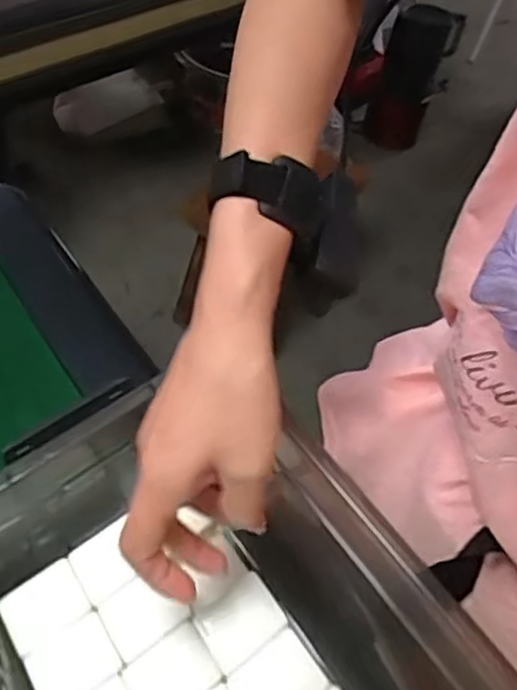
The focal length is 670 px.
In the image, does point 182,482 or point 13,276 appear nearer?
point 182,482

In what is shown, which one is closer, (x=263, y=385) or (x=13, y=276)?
(x=263, y=385)

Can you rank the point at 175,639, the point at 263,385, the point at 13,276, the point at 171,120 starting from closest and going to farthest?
the point at 263,385 → the point at 175,639 → the point at 13,276 → the point at 171,120

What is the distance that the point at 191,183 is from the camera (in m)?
2.058

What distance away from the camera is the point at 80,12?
3.530ft

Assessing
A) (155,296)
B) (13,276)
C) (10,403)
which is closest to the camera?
(10,403)

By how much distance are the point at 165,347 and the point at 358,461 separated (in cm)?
121.2

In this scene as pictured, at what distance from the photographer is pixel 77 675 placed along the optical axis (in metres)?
0.424

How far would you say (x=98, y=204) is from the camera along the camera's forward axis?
1.941 metres

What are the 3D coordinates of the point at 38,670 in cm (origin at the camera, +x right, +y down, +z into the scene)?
(-13.1, 18.4, 41.9)

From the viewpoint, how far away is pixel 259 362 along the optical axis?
0.330 metres

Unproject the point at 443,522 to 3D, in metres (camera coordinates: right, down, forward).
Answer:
(0.098, 0.093, 0.426)

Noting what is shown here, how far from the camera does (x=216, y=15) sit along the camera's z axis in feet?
4.289

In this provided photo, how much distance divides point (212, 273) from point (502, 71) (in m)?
2.266

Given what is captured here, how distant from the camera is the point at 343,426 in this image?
55.0 cm

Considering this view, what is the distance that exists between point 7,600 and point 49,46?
3.126 ft

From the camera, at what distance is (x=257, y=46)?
352 millimetres

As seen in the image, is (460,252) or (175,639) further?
(175,639)

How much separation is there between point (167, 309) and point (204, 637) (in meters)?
1.291

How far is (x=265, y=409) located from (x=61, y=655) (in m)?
0.216

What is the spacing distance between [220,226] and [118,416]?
0.154m

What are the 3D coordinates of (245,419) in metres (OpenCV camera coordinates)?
(-0.008, 0.032, 0.328)

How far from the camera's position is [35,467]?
16.05 inches
